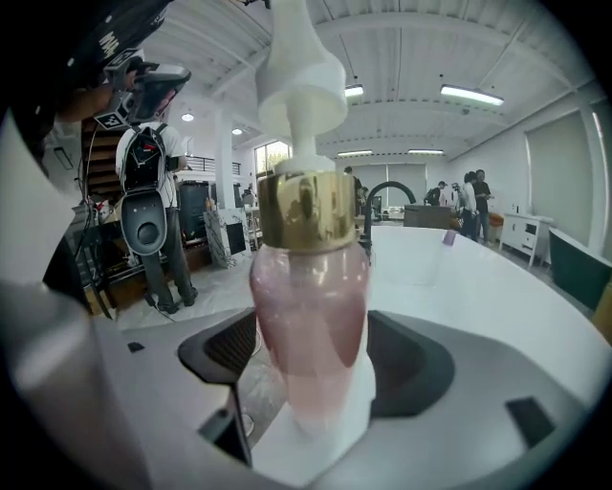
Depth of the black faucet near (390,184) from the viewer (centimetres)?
55 centimetres
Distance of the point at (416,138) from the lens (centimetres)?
327 centimetres
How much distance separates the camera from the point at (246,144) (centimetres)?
711 centimetres
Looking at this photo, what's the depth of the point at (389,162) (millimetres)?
5010 millimetres
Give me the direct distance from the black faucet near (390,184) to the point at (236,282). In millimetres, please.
1671 millimetres
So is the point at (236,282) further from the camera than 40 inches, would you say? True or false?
true
